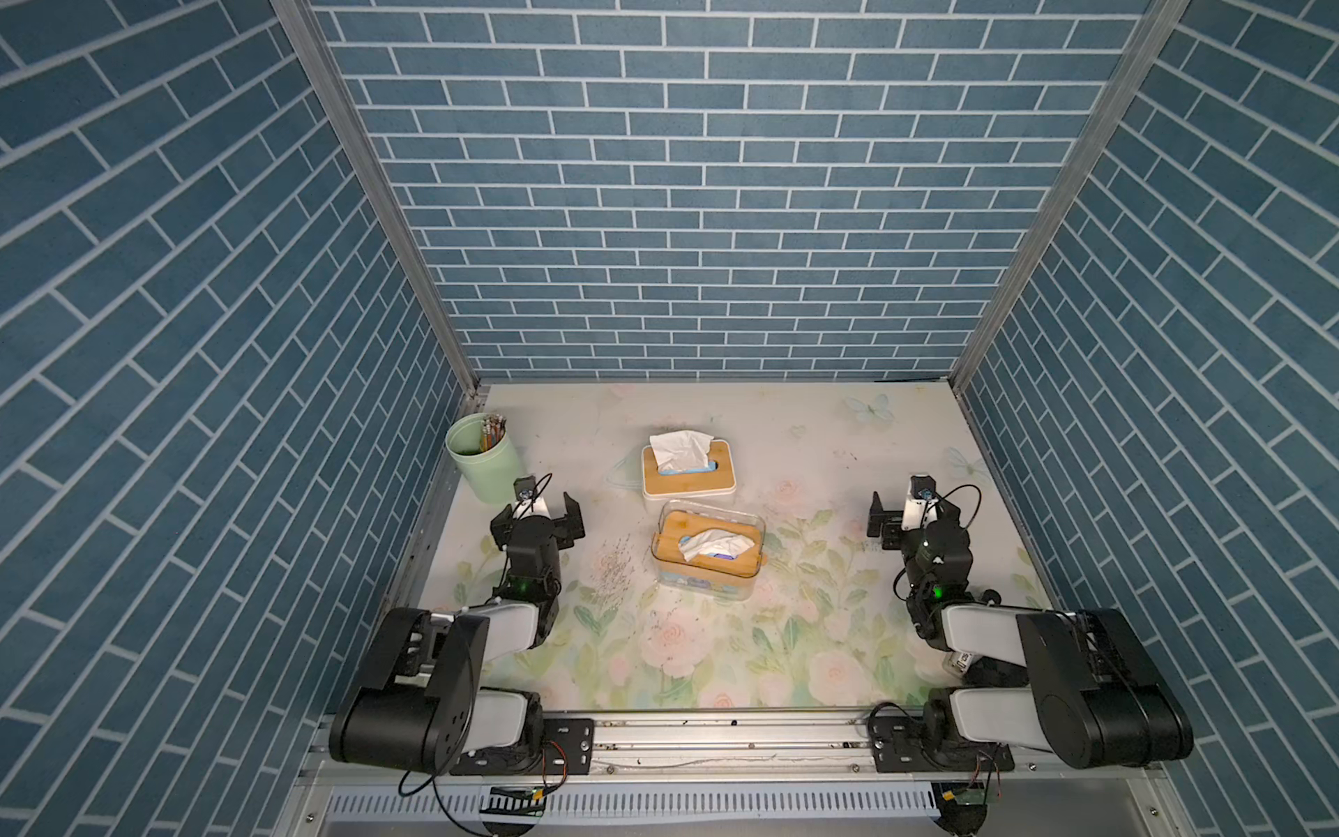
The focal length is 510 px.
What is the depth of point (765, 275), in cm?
104.2
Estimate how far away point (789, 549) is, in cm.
95.7
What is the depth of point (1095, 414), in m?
0.850
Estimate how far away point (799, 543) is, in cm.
96.5
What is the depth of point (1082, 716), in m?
0.429
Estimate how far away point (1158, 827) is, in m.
0.702
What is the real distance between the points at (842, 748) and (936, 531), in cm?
35.9
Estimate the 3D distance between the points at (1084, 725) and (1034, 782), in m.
0.432
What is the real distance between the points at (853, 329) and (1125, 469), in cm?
55.4
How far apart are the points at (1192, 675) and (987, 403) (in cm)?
62.1
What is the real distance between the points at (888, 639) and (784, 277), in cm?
70.2
